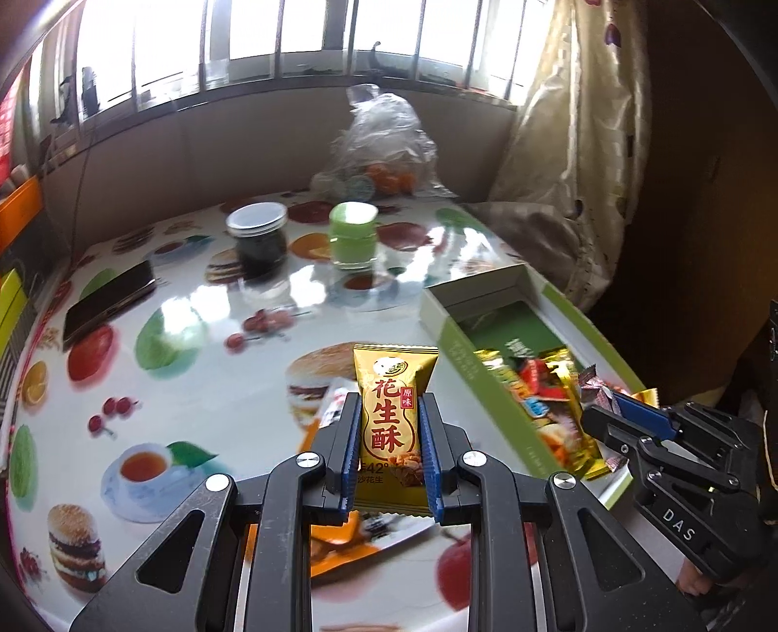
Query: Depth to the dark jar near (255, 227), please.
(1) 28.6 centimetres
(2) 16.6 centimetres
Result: 1
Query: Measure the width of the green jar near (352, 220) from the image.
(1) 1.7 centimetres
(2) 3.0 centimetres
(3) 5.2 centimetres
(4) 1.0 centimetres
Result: 3
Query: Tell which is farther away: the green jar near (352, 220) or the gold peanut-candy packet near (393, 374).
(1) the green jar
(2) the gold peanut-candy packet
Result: 1
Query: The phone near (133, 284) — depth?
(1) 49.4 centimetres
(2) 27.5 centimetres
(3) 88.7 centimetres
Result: 2
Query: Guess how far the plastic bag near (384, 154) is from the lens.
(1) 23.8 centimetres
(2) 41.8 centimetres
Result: 2
